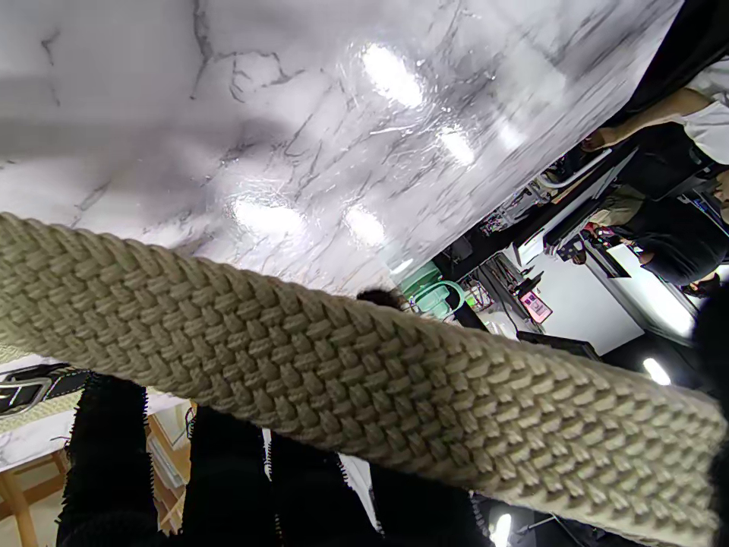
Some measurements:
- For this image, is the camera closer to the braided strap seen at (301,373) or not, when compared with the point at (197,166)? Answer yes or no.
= Yes.
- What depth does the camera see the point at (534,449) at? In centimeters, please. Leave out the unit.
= 8.2
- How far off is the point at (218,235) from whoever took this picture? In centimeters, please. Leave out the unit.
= 24.1
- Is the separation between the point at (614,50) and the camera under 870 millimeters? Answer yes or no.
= Yes.
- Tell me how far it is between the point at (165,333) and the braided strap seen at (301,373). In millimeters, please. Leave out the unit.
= 28
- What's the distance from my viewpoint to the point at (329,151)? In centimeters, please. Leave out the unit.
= 24.3
